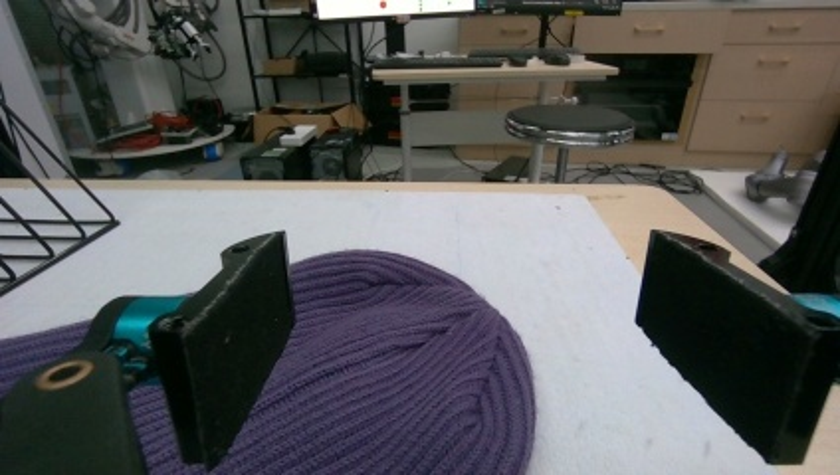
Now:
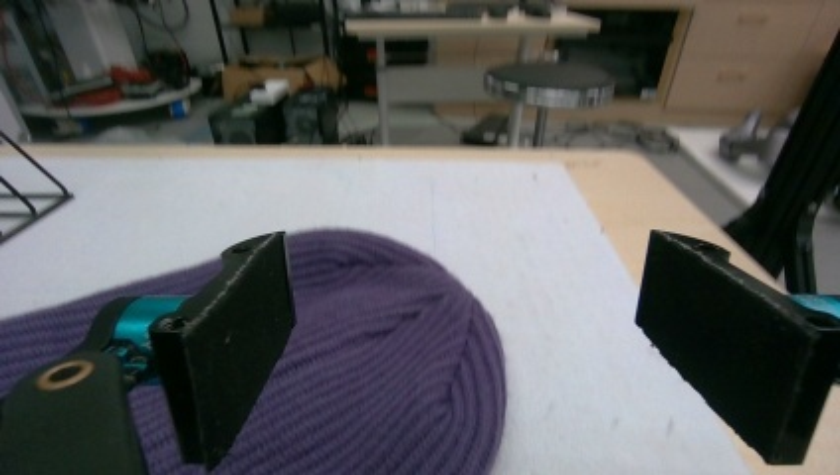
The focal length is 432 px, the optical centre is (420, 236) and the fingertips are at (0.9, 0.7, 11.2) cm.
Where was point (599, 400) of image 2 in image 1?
[631, 420]
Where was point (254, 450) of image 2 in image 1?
[287, 453]
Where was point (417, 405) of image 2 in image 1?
[447, 415]
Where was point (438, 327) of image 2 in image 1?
[466, 343]
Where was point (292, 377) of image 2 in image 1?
[324, 385]
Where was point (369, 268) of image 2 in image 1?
[398, 287]
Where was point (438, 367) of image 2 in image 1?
[467, 380]
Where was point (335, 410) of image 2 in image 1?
[367, 418]
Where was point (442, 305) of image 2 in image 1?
[470, 323]
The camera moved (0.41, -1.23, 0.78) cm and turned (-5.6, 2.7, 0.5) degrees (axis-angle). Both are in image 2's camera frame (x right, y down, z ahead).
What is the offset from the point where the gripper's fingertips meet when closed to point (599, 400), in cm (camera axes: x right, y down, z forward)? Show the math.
In image 1: (631, 420)
Lens distortion: small
With the camera's turn undone = (631, 420) rotated by (5.6, -2.7, -0.5) degrees = (601, 367)
Shift in y = 367 − 400 = -33 px
Pixels from centre = 367 − 236 = 131 px
Depth = (focal length × move down − pixels from centre × move ahead) ÷ shift = (432 × (-1.23) − 131 × 0.78) ÷ (-33) = (-531.36 − 102.18) ÷ (-33) = -633.54 ÷ (-33) = 19.2 cm
Right of the camera = (x − centre x) × depth ÷ focal length = (599 − 420) × 19.2 ÷ 432 = 8.0 cm
Down from the camera = (y − centre y) × depth ÷ focal length = (400 − 236) × 19.2 ÷ 432 = 7.3 cm
From the fingertips = (right, down, depth) − fingertips = (8.0, 7.3, 19.2) − (0.9, 0.7, 11.2) = (7.1, 6.6, 8.0) cm
Would the fingertips close on that exact spot? no
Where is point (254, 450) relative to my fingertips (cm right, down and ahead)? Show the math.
In image 1: (287, 453)
Lens distortion: small
With the camera's turn undone = (287, 453) rotated by (5.6, -2.7, -0.5) degrees = (272, 406)
Shift in y = 406 − 450 = -44 px
Pixels from centre = 406 − 236 = 170 px
Depth = (focal length × move down − pixels from centre × move ahead) ÷ shift = (432 × (-1.23) − 170 × 0.78) ÷ (-44) = (-531.36 − 132.6) ÷ (-44) = -663.96 ÷ (-44) = 15.1 cm
Right of the camera = (x − centre x) × depth ÷ focal length = (254 − 420) × 15.1 ÷ 432 = -5.8 cm
Down from the camera = (y − centre y) × depth ÷ focal length = (450 − 236) × 15.1 ÷ 432 = 7.5 cm
From the fingertips = (right, down, depth) − fingertips = (-5.8, 7.5, 15.1) − (0.9, 0.7, 11.2) = (-6.7, 6.8, 3.9) cm
Would the fingertips close on that exact spot? no
